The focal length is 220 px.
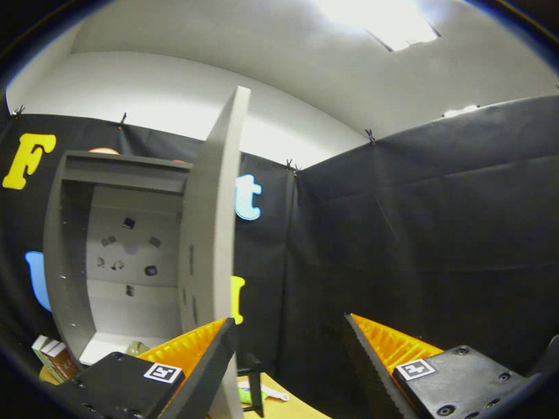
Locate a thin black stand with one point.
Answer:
(255, 385)

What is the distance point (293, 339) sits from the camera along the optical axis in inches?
37.78

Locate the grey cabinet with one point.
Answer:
(73, 242)

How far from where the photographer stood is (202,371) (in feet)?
0.226

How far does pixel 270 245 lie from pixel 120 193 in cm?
72.7

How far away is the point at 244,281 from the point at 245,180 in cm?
54.4

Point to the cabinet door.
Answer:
(217, 242)

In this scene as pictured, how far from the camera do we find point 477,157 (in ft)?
1.582

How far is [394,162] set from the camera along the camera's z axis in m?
0.756

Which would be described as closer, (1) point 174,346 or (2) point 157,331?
(1) point 174,346

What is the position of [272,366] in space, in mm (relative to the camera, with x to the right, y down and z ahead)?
(-52, 973, 937)

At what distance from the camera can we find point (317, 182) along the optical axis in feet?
3.666

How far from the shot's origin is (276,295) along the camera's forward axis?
1.039 m

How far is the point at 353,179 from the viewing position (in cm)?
92.2

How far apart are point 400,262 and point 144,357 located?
2.552ft

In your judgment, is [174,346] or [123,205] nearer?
[174,346]

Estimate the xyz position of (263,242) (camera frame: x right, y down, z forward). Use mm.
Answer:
(-77, 184, 1065)

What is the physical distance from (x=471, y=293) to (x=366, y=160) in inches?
27.95

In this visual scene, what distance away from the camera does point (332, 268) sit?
36.39 inches

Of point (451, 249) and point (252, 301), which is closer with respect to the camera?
point (451, 249)
